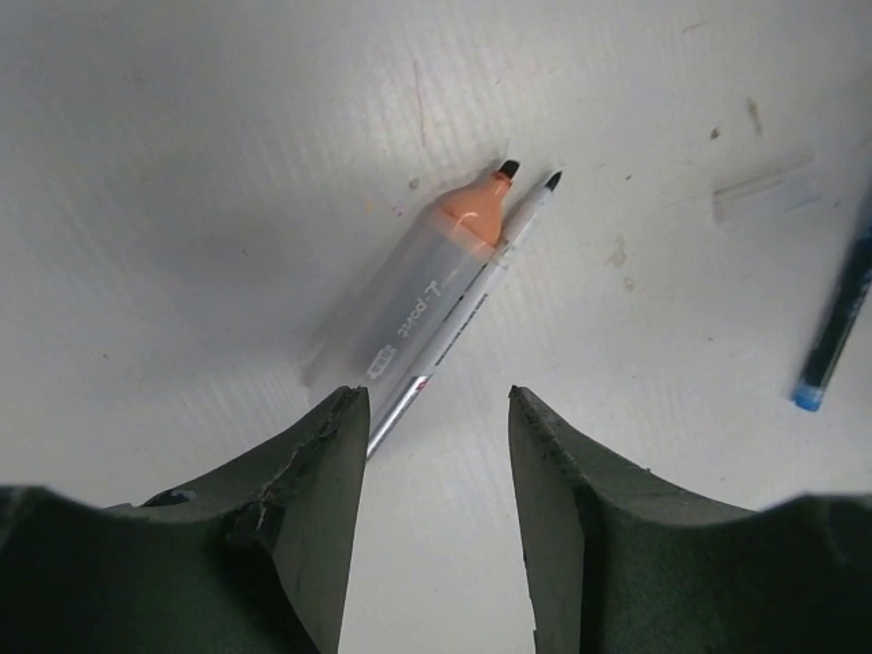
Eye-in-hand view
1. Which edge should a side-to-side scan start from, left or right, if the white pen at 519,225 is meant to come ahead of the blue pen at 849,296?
Left
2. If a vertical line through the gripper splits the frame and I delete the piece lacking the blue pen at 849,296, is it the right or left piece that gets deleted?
Left
